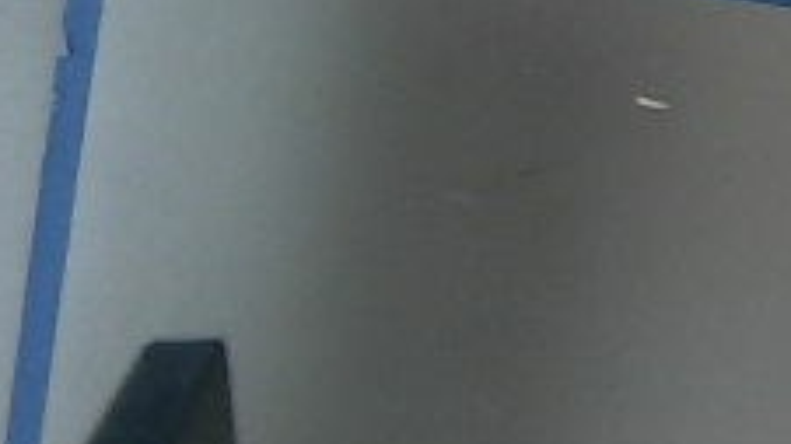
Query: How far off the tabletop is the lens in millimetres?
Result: 453 millimeters
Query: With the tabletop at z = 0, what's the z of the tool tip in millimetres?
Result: 304 millimeters
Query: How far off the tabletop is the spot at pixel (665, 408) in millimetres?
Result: 0 millimeters
